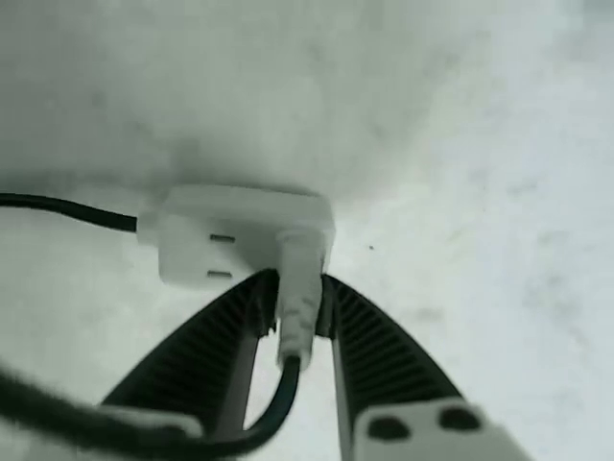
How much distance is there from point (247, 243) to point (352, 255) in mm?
35

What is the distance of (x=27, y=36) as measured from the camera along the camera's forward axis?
11.2 cm

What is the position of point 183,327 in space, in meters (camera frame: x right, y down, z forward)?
(-0.031, 0.023, 0.102)

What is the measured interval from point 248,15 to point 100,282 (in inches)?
4.00

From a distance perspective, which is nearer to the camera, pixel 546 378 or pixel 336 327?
pixel 336 327

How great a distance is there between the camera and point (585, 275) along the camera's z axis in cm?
13.7

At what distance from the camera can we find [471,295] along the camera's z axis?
143mm

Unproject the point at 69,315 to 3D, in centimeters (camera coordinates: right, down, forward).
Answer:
(-9.0, 3.1, 15.9)

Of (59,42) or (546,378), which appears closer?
(59,42)

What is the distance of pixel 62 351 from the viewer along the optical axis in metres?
0.167

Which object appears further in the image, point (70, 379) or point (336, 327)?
point (70, 379)

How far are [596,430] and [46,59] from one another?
225mm

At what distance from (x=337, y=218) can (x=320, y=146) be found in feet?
0.077

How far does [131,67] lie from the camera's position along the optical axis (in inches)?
4.58

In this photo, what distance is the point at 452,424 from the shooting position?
0.249ft

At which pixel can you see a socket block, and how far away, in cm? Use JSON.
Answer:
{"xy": [235, 234], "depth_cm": 12.4}

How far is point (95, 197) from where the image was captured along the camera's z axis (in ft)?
0.443

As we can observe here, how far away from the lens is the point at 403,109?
0.117 metres
